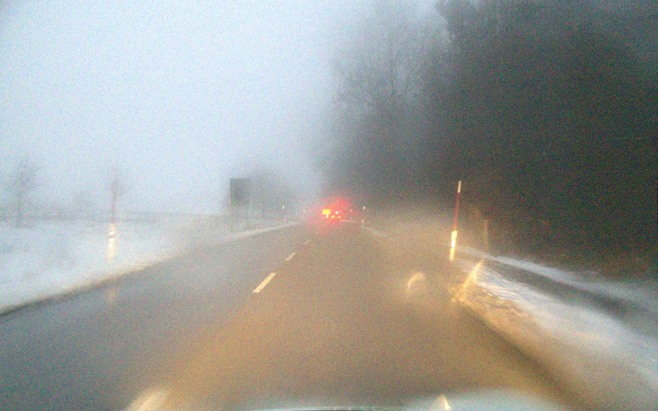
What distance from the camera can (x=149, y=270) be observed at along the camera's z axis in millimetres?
13154

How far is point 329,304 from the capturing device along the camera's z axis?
28.6 feet

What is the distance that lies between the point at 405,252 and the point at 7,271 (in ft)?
40.2

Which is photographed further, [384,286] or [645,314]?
[384,286]

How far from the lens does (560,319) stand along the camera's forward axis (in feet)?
24.0

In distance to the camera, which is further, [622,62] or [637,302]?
[622,62]

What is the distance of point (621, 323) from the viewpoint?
7807 mm

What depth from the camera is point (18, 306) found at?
8394 millimetres

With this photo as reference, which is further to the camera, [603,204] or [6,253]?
[603,204]

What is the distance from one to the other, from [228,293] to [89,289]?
286cm

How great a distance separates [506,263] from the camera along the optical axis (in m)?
17.6

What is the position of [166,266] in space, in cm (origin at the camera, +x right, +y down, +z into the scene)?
(-439, 160, 1445)

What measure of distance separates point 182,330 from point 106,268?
22.3ft

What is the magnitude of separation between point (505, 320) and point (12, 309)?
705cm

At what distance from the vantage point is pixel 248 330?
7.05 metres

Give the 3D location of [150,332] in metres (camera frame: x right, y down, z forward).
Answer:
(-2.23, 1.50, 6.71)

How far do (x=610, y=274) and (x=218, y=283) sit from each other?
969cm

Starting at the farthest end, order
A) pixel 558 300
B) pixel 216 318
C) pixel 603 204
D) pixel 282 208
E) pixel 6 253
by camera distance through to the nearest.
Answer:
pixel 282 208 → pixel 603 204 → pixel 6 253 → pixel 558 300 → pixel 216 318

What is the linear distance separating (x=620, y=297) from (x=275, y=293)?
671 centimetres

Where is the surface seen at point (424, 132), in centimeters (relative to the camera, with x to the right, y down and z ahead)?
(433, -320, 2652)

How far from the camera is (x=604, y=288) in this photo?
12284 millimetres

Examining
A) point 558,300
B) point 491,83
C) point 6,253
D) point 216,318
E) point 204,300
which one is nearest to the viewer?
point 216,318

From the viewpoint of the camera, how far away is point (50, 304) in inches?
348
